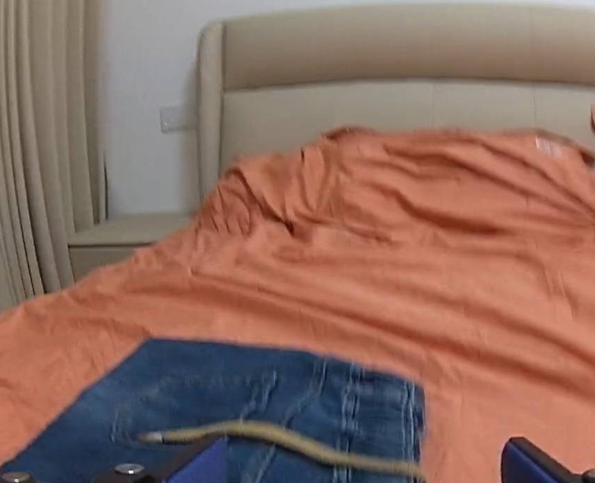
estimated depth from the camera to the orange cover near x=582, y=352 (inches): 20
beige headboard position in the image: x=512, y=57
